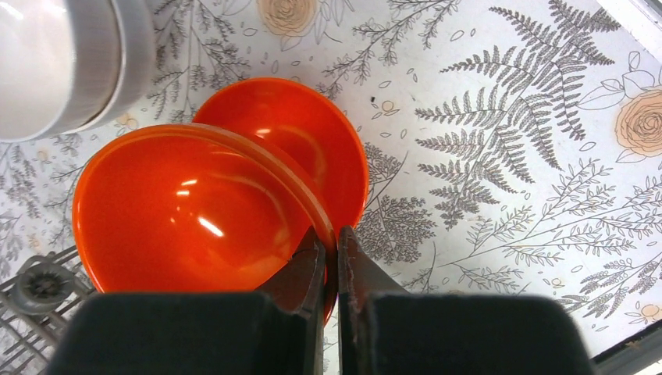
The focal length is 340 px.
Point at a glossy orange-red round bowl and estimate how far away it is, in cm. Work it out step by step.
Pixel: (269, 108)
Edge pixels: (228, 86), (367, 191)
Apparent size = sqrt((367 - 228)^2 + (191 - 86)^2) = 174 px
Real size ≈ 9.5 cm
Depth = focal length * real size / apparent size = 340 * 9.5 / 174 = 18.6 cm
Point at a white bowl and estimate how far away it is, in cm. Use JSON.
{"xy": [40, 78], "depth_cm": 21.1}
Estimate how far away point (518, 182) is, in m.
0.228
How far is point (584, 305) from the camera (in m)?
0.249
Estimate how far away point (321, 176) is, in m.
0.202
